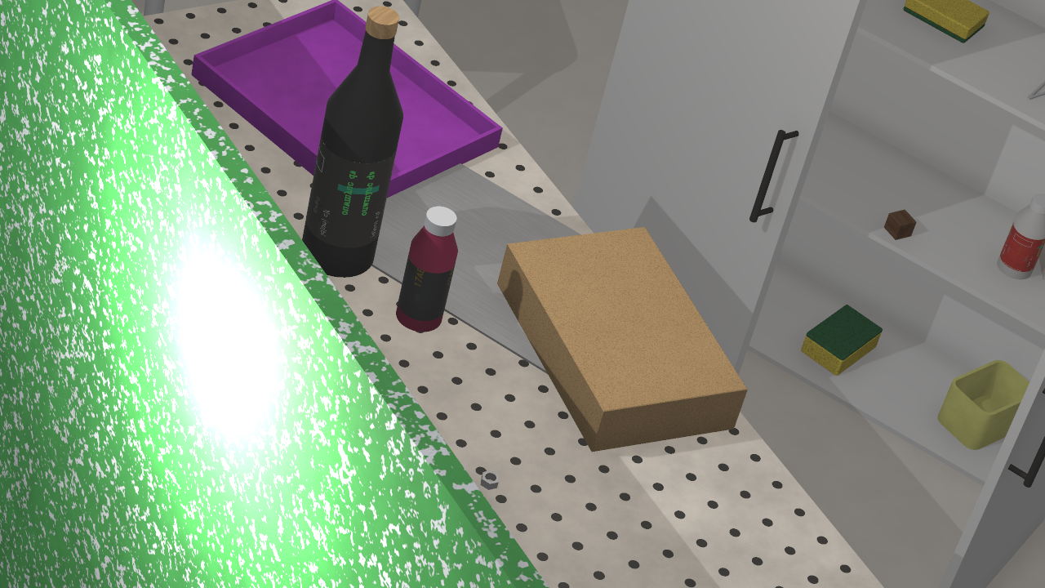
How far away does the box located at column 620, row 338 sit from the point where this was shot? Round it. 2.5 meters.
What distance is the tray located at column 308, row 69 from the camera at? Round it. 2.9 meters.
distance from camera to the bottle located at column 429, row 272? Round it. 2.5 meters.
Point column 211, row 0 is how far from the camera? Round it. 4.4 meters.
